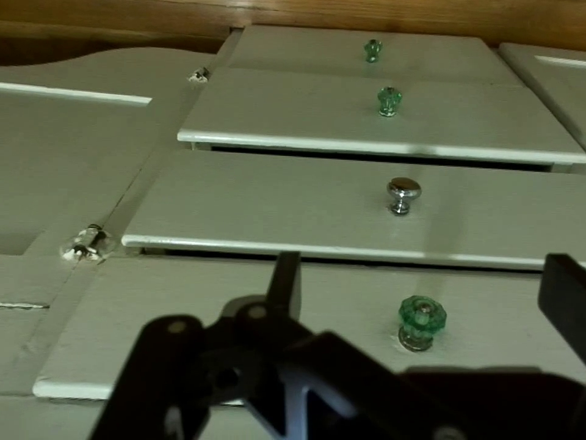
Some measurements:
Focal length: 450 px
Query: The metal knob at (403, 192) is how far from the camera? A rough figure will do.
Result: 15 in.
Query: In this picture, how far from the camera is the point at (464, 346)? A rough figure will do.
Result: 11 in.
Query: The point at (375, 60) is further than the point at (351, 164) by how much? A rough figure will do.
Result: 9 in.
Query: I want to know how far the point at (351, 164) is from the metal knob at (403, 192). A rough figure will do.
Result: 4 in.
Query: For this image, determine the depth of the point at (531, 118). A rough figure will do.
Result: 21 in.
Query: Say whether the point at (129, 184) is located less than 10 in from the camera that shot this. Write 1 for yes and 0 for no.
Result: 0
Query: How far does the point at (143, 96) lie from the point of view of this shot? A rough figure will do.
Result: 24 in.
